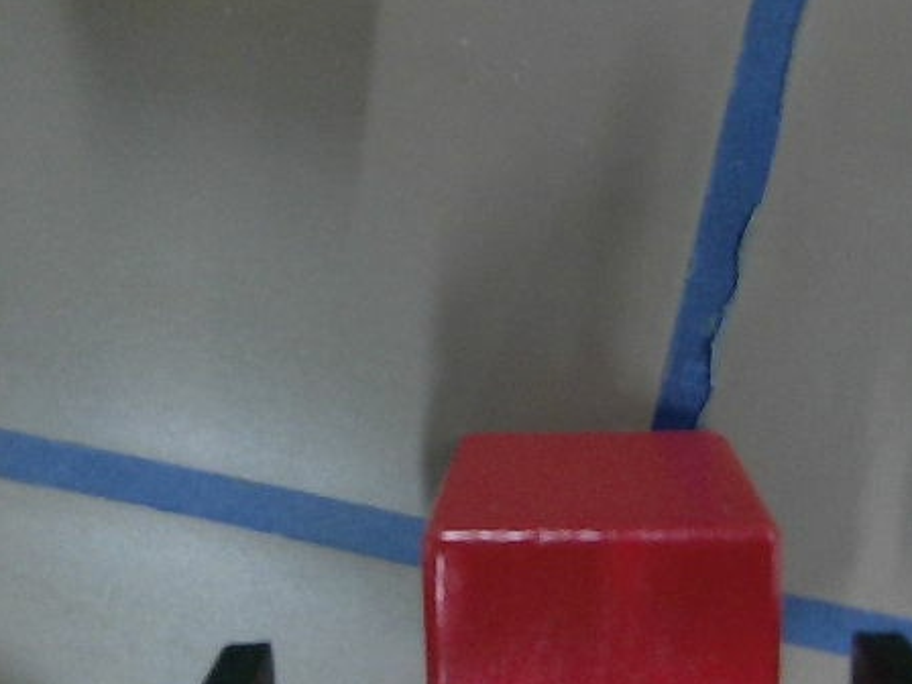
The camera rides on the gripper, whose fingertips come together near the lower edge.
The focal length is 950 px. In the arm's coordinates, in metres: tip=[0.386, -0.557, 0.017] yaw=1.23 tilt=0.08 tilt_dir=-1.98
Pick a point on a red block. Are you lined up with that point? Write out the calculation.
Red block: pixel (601, 607)
Where the gripper would land: (556, 661)
Error right in the image ≈ 0.007 m
Error up in the image ≈ 0.022 m
Image right, in the arm's axes = (cos(yaw), sin(yaw)) = (cos(1.23), sin(1.23)) = (0.334, 0.942)
Image up, in the arm's axes = (-sin(yaw), cos(yaw)) = (-0.942, 0.334)
Move = error right * image right + error up * image up = 0.007 * (0.334, 0.942) + 0.022 * (-0.942, 0.334) = (-0.018, 0.014) m
Goal = tip + move = (0.386, -0.557) + (-0.018, 0.014) = (0.368, -0.543) m
Length of the move = sqrt((-0.018)^2 + 0.014^2) = 0.023 m
Lined up (within 0.02 m)? 0.023 >= 0.02, so no
